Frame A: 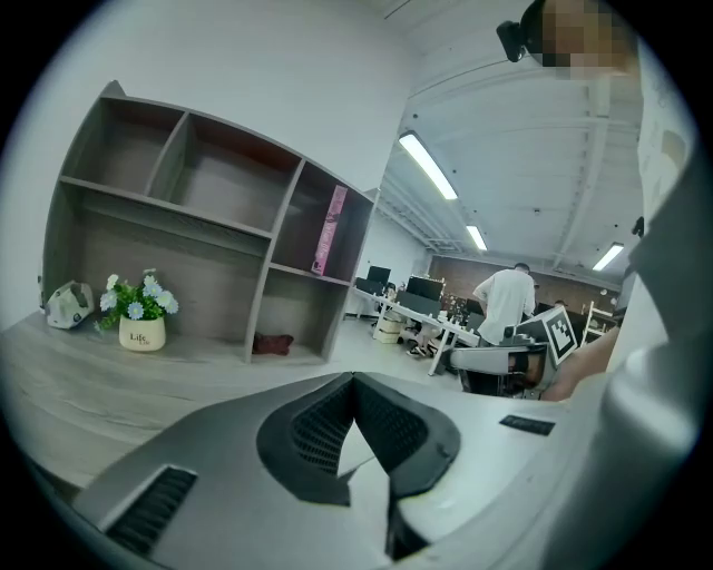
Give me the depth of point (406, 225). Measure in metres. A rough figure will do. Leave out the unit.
4.2
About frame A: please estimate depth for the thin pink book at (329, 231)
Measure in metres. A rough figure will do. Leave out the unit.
0.4
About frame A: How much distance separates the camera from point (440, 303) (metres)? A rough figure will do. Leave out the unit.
2.4
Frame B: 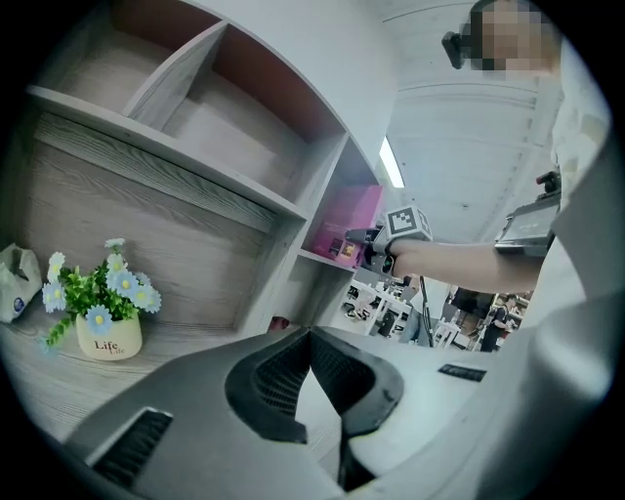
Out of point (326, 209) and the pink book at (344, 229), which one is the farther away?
point (326, 209)
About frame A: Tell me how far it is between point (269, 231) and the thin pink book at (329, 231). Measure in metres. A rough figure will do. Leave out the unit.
0.2
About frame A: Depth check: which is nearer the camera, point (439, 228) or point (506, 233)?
point (506, 233)
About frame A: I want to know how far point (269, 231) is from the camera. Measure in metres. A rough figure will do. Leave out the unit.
0.5
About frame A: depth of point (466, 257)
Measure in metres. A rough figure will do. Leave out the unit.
4.9
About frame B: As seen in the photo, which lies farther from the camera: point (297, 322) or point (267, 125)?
point (297, 322)
